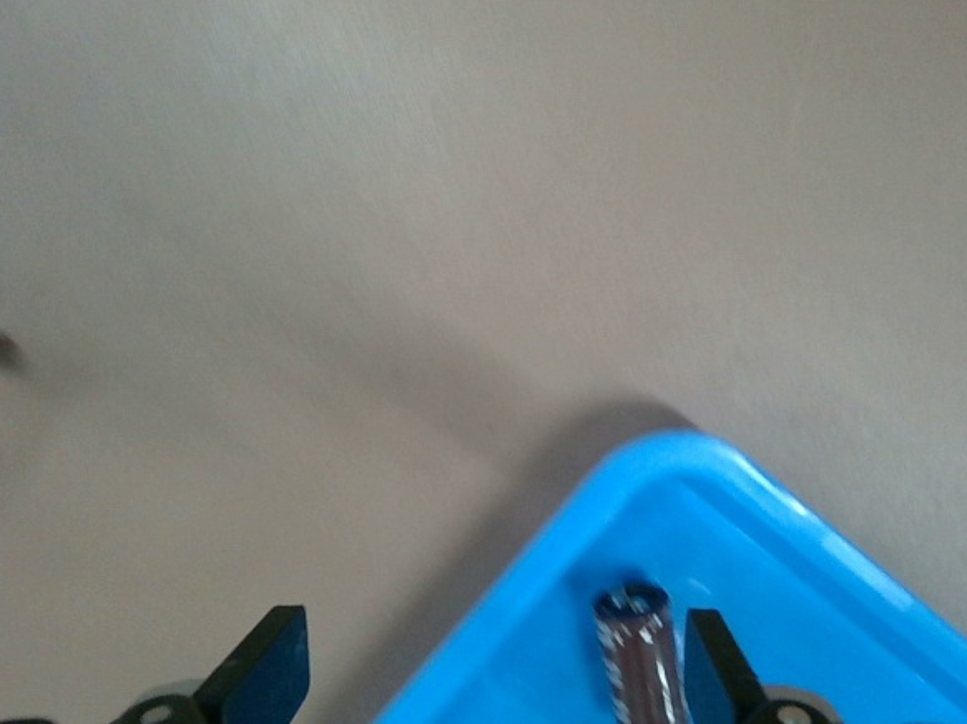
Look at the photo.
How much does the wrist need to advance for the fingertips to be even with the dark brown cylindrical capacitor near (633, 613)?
2.9 in
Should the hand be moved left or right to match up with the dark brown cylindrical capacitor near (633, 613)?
Right
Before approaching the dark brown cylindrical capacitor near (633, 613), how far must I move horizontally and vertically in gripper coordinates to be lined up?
1.8 in right / 0.9 in down
